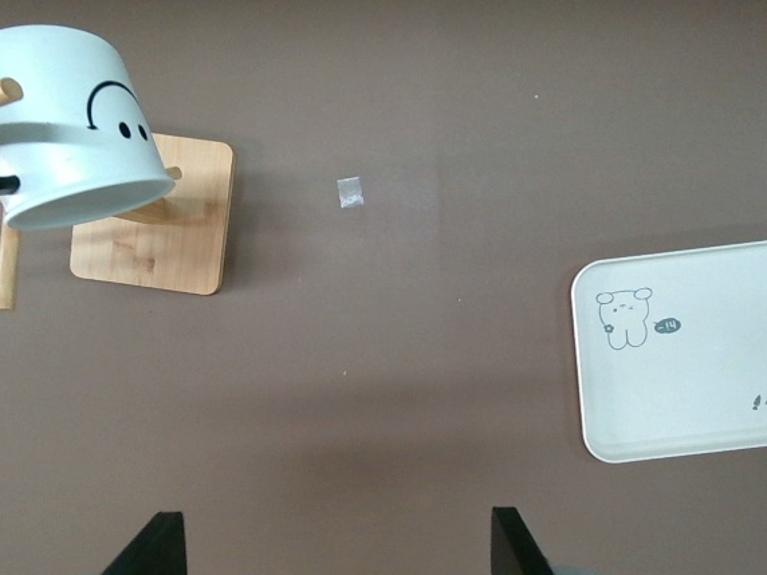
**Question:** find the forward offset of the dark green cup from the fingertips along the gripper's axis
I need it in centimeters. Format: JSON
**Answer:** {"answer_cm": null}

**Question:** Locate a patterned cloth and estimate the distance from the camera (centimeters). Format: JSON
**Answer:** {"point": null, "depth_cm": null}

